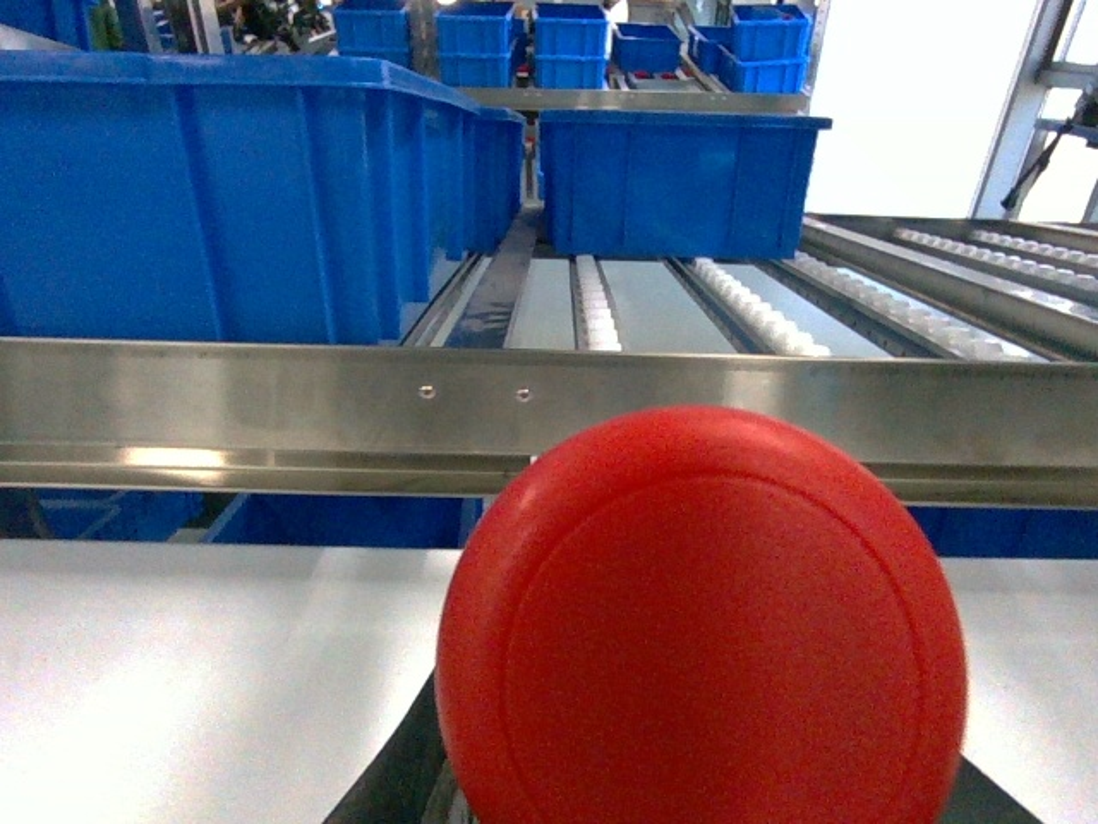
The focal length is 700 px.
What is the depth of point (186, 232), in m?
0.379
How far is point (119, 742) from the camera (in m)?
0.383
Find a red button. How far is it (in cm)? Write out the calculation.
Position in the image: (699, 620)
Opposite edges: (441, 615), (956, 615)
Size in the image = 956 - 441 = 515 px
Real size ≈ 4.7 cm
Distance from the camera = focal length * real size / size in the image = 700 * 4.7 / 515 = 6.4 cm
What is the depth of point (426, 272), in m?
0.501
